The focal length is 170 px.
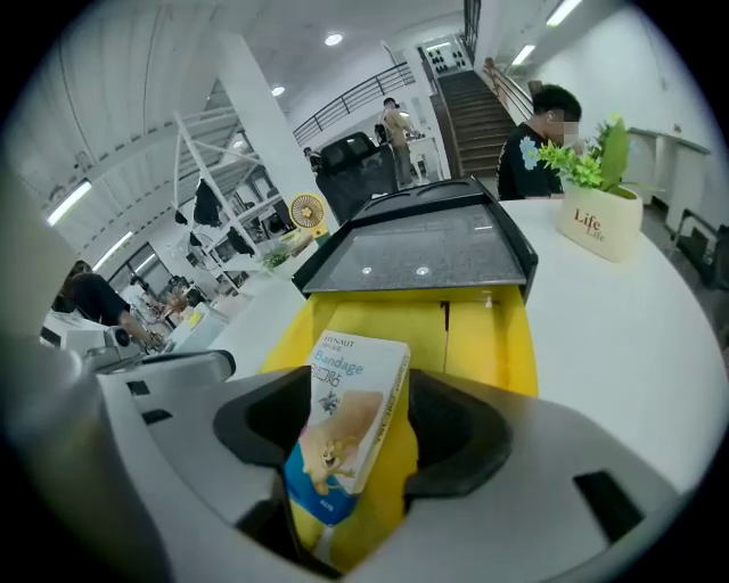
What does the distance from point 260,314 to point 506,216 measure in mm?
413

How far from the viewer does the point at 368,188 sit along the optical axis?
1000 millimetres

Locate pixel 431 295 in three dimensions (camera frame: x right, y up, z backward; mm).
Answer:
(68, -8, -164)

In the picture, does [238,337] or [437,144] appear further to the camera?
[437,144]

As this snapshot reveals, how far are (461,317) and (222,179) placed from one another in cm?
193.3

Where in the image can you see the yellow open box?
[501, 343]

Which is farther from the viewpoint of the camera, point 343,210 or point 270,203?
point 270,203

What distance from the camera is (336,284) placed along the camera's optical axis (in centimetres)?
17.2

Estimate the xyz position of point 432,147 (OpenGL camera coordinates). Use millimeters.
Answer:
(1088, 2175, -2132)

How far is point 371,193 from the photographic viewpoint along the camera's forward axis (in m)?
1.011

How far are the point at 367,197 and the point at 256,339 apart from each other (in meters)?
1.034

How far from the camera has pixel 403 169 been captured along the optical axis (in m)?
2.504

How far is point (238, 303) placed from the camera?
8.232 feet

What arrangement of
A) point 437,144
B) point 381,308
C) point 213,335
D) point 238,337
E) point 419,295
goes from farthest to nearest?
point 437,144 > point 213,335 > point 238,337 > point 381,308 > point 419,295

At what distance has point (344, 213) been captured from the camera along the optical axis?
109.5cm

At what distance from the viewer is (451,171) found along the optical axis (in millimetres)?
2071

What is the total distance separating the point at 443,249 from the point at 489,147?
3.427 metres

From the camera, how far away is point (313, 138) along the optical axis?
605.4 cm
